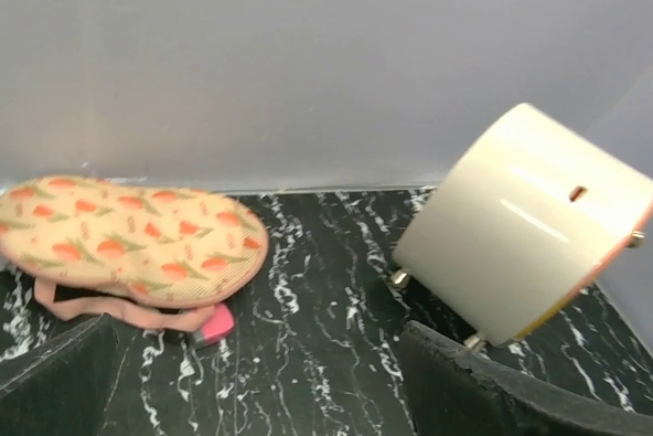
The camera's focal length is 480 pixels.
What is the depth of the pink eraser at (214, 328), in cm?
55.3
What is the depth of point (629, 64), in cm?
72.7
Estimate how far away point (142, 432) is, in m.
0.47
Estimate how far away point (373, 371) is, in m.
0.57
